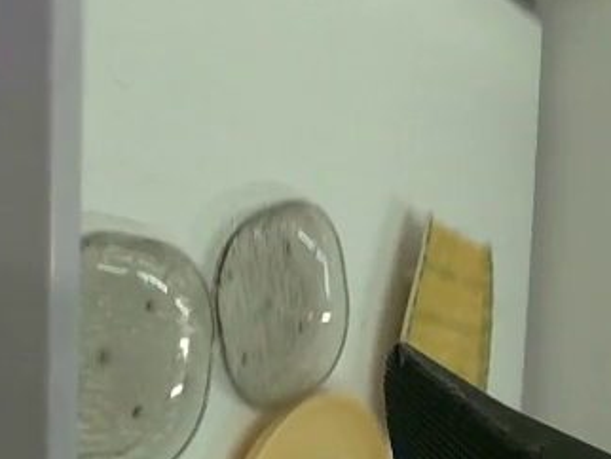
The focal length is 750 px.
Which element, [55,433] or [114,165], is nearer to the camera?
[55,433]

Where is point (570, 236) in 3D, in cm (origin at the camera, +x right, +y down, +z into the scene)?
(30.5, 0.9, 92.4)

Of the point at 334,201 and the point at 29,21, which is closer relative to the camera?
the point at 29,21

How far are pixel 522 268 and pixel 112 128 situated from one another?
0.61 metres

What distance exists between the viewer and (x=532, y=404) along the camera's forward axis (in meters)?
0.93

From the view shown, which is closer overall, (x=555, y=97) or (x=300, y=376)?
(x=300, y=376)

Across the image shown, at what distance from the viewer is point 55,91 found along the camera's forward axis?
0.884 feet

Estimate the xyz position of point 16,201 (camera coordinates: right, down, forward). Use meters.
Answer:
(-0.112, -0.011, 0.277)

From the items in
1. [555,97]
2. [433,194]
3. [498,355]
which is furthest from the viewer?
[555,97]

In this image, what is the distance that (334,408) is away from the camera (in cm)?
57.6

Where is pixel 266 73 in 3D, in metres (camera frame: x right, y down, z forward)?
(-0.029, -0.111, 0.538)

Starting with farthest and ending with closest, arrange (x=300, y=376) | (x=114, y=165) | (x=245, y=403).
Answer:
(x=300, y=376) → (x=245, y=403) → (x=114, y=165)

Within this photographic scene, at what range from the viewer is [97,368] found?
416mm

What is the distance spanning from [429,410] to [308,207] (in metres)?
0.46

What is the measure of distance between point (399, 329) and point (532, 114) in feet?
1.21

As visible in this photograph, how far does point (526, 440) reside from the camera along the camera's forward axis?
9.7cm

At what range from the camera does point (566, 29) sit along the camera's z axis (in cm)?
94.6

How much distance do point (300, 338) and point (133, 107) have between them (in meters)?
0.23

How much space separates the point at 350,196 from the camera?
0.62 metres

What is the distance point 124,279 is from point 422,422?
0.33 meters

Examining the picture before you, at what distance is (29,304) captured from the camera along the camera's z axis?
0.895ft

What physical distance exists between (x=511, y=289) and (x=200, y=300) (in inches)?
19.81

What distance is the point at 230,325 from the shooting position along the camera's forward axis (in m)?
0.51
